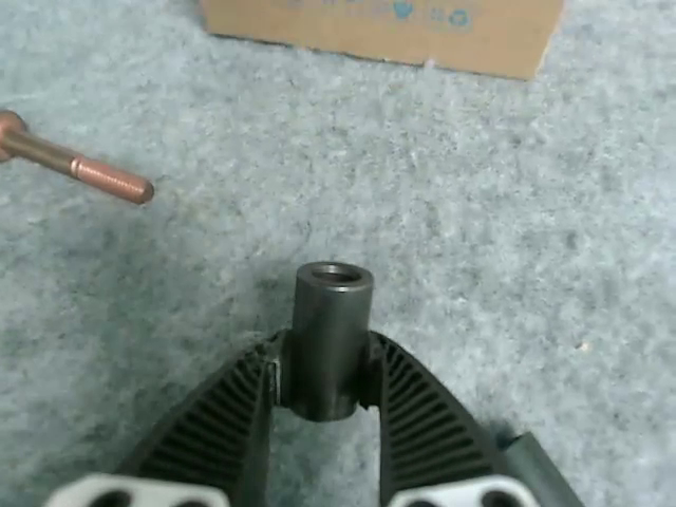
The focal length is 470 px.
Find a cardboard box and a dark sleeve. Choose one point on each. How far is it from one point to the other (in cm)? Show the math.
Cardboard box: pixel (381, 31), depth ≈ 20.6 cm
Dark sleeve: pixel (330, 336), depth ≈ 10.9 cm
Difference across the image ≈ 11.6 cm
Depth difference = 20.6 - 10.9 = 9.7 cm
Total distance = sqrt(difference across the image^2 + depth difference^2) = sqrt(11.6^2 + 9.7^2) = 15.1 cm
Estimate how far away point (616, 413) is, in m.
0.139
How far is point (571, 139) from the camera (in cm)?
19.3
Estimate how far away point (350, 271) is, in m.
0.121
